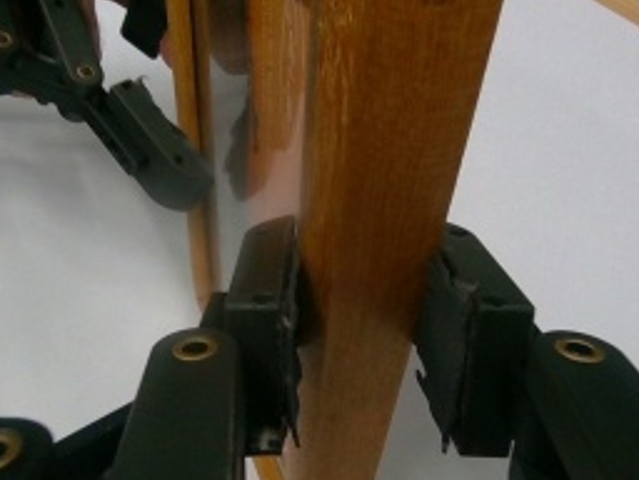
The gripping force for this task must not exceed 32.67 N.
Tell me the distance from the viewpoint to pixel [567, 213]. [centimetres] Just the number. 28
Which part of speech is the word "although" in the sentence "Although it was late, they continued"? In that sentence, "although" is a subordinating conjunction.
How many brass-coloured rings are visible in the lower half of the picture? Three rings
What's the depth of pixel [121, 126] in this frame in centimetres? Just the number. 16
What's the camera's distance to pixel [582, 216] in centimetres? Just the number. 28
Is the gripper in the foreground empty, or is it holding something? Holding something
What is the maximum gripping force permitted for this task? The maximum permitted gripping force is 32.67 N.
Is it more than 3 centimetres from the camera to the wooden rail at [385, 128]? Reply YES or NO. YES
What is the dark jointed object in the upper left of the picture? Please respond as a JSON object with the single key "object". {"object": "robotic gripper"}
